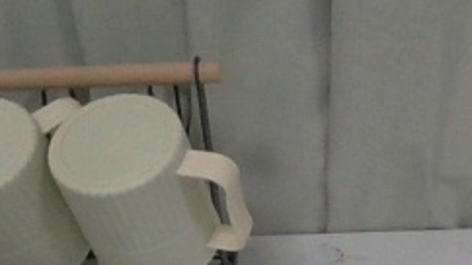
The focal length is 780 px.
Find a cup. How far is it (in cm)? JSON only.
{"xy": [129, 178], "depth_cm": 40.9}
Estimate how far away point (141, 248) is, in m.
0.444
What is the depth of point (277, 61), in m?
0.539
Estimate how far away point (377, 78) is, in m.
0.541
